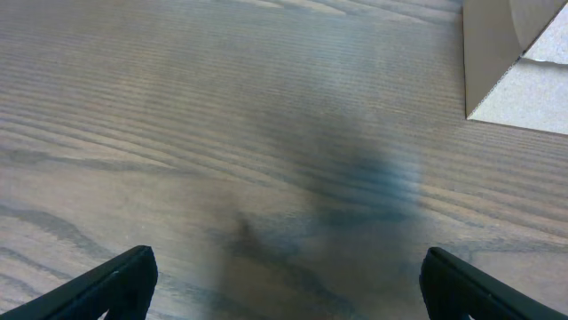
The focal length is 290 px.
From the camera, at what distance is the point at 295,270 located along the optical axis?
0.168 metres

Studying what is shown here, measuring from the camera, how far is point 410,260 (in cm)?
16.7

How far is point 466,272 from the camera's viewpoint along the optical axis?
0.074 m

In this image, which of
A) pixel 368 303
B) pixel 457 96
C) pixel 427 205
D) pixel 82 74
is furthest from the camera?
pixel 82 74

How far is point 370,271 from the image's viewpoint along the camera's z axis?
165mm

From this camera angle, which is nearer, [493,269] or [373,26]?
[493,269]

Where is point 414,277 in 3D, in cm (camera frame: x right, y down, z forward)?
(7.3, 6.7, 16.3)

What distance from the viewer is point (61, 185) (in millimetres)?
201

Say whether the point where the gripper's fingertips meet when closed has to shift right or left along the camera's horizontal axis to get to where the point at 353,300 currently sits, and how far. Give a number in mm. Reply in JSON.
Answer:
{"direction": "right", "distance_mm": 38}

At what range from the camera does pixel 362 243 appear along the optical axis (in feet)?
0.567

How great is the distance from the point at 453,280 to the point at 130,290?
90mm

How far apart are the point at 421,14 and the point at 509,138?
0.136 metres

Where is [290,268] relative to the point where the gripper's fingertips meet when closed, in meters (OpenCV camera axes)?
(0.003, 0.029, 0.074)

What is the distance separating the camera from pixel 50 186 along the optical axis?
0.201m

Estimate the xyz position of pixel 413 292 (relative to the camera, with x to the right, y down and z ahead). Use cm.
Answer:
(7.1, 7.3, 16.0)

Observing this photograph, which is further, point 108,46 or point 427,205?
point 108,46

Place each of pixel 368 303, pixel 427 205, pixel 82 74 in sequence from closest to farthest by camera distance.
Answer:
pixel 368 303 → pixel 427 205 → pixel 82 74

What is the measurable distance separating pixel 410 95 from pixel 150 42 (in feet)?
0.756

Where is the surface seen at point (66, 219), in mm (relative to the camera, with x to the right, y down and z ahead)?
(-146, 39, 189)

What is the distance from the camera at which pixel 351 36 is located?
251 mm

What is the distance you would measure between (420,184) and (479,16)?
0.140 metres

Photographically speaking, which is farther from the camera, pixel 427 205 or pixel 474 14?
pixel 474 14

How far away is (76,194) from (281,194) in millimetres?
142

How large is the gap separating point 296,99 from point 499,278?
0.171 metres

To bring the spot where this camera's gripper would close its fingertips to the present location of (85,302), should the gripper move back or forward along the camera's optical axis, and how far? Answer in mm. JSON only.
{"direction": "back", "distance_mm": 31}

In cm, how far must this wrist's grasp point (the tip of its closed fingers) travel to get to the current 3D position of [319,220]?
8.8

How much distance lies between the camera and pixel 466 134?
7.95 inches
